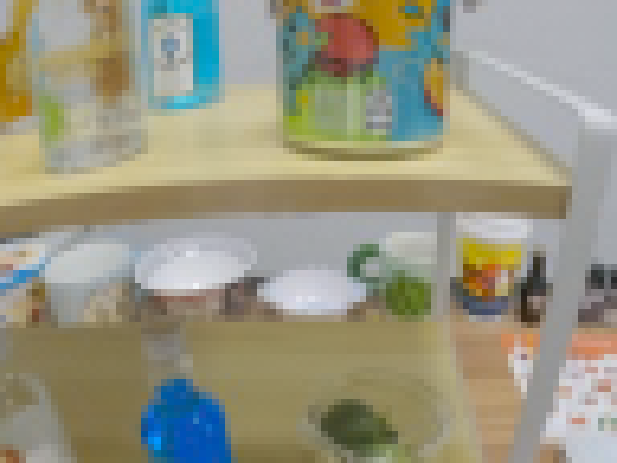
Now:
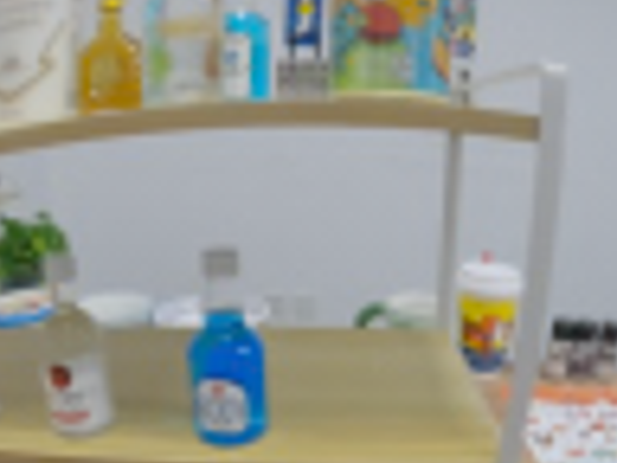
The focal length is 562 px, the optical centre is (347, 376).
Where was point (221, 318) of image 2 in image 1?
[177, 389]
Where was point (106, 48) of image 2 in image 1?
[20, 43]
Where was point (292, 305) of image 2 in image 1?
hidden
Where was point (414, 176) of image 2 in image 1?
hidden
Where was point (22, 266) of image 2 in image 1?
hidden
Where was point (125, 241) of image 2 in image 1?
hidden
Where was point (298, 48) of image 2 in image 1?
out of view
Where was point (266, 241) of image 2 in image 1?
hidden
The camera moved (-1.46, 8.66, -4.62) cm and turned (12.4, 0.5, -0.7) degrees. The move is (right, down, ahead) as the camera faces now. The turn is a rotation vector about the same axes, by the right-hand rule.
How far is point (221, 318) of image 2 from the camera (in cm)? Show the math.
Match in image 1: (177, 389)
Lens distortion: too large to triangulate
Depth by eye: about 27.1 cm
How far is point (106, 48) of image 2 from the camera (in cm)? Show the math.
Match in image 1: (20, 43)
Lens distortion: too large to triangulate
Depth by eye: about 29.7 cm
